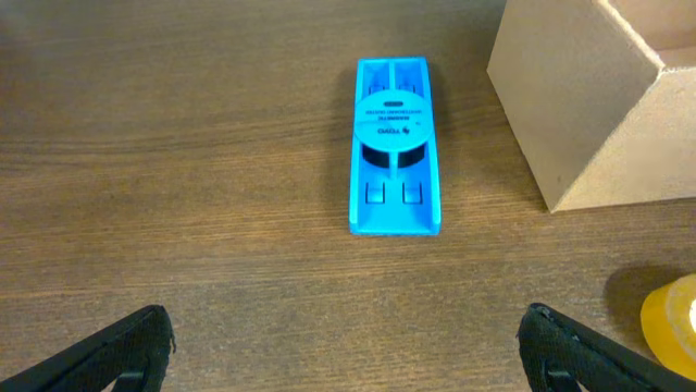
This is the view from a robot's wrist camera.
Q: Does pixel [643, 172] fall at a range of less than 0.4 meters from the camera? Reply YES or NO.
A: YES.
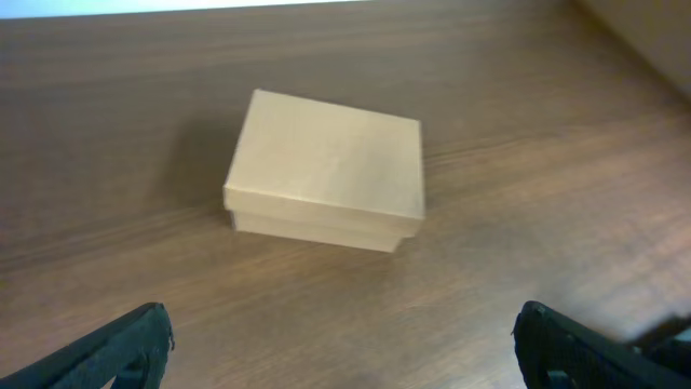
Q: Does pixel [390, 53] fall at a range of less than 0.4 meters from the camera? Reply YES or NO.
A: NO.
